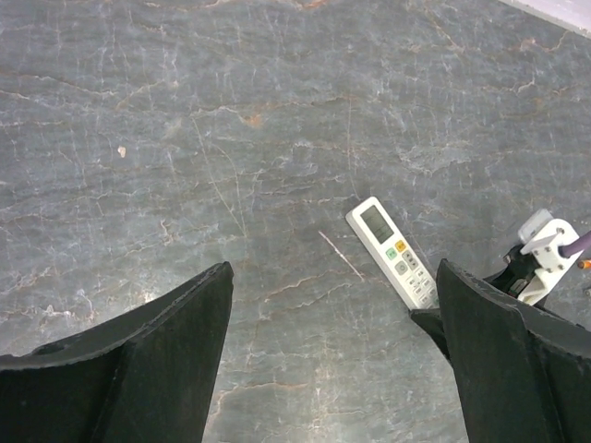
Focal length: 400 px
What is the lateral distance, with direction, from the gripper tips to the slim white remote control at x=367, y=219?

right 1.2 inches

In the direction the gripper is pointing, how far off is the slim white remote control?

about 7.3 inches

